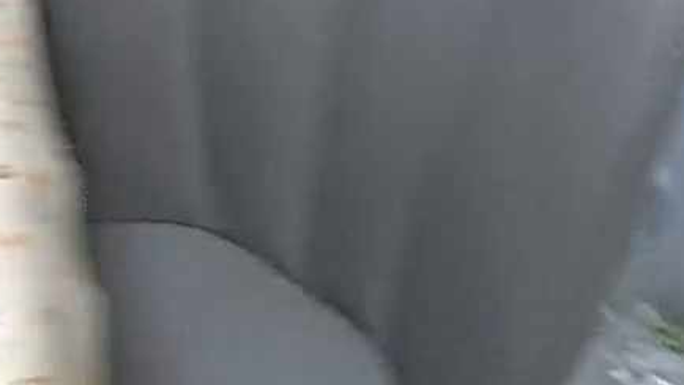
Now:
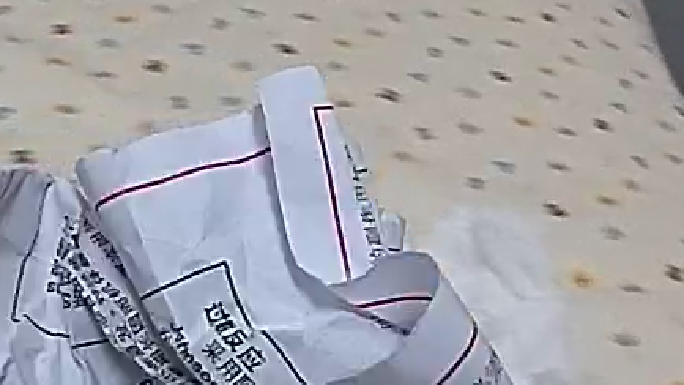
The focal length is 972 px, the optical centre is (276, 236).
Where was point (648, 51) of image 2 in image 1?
out of view
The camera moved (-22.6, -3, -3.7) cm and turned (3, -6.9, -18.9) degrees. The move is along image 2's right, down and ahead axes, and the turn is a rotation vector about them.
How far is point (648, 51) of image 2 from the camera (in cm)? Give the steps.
In image 1: out of view, so can't triangulate
Depth ≈ 44.5 cm
